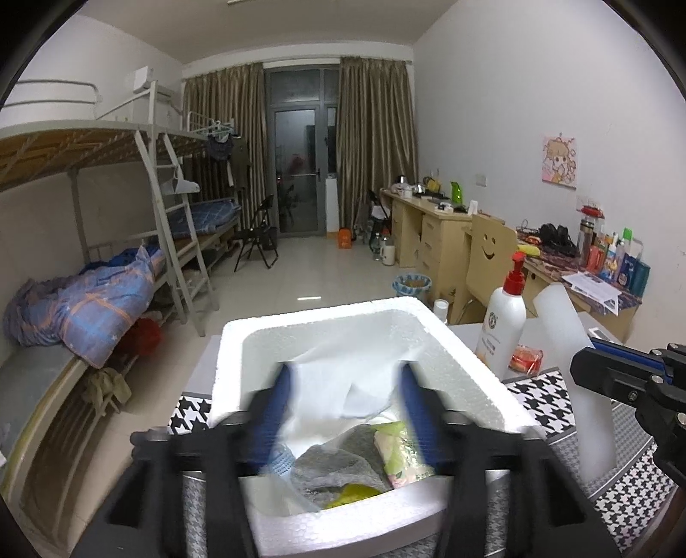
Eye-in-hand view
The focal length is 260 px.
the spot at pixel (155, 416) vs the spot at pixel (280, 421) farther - The spot at pixel (155, 416)
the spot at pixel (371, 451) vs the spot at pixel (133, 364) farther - The spot at pixel (133, 364)
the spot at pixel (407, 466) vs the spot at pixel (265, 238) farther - The spot at pixel (265, 238)
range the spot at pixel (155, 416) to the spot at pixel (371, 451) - 1.399 m
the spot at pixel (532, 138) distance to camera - 1.170 m
